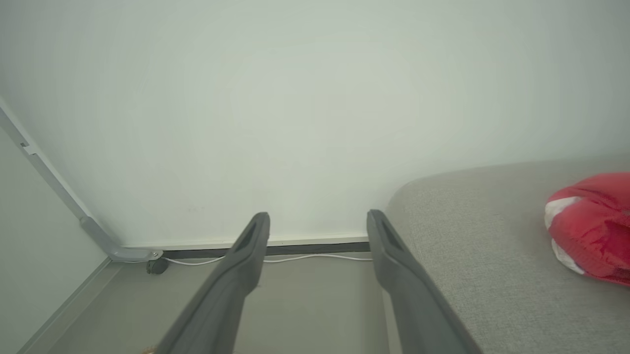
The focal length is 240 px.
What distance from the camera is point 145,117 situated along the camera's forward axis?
1.962 feet

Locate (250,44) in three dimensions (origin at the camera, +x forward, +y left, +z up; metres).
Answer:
(0.480, 0.128, 0.302)

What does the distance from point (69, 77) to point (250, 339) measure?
783 mm

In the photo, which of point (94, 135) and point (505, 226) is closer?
point (505, 226)

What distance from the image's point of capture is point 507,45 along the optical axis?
430 millimetres

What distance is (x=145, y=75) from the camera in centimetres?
53.6

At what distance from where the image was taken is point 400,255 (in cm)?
8.3

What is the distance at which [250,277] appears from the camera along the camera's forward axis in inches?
3.41

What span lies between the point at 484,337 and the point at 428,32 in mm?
487

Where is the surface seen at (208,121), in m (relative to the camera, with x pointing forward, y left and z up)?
(0.587, 0.259, 0.180)

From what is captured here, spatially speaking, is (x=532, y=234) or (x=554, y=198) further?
(x=532, y=234)

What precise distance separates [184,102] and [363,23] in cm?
42.7

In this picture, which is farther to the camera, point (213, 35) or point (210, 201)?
point (210, 201)

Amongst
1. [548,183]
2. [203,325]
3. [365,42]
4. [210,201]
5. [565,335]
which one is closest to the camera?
[203,325]

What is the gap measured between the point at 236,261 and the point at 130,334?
2.851 feet

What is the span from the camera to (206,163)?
660 millimetres

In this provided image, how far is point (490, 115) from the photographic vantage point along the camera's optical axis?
508mm

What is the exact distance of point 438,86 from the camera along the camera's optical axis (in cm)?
48.7

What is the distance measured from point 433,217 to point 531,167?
0.205m

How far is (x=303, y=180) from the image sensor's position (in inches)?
26.03

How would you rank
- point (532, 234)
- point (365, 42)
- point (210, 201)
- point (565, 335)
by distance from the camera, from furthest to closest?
point (210, 201), point (365, 42), point (532, 234), point (565, 335)

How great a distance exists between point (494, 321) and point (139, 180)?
34.50 inches

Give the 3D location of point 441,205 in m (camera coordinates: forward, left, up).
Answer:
(0.363, -0.192, -0.016)
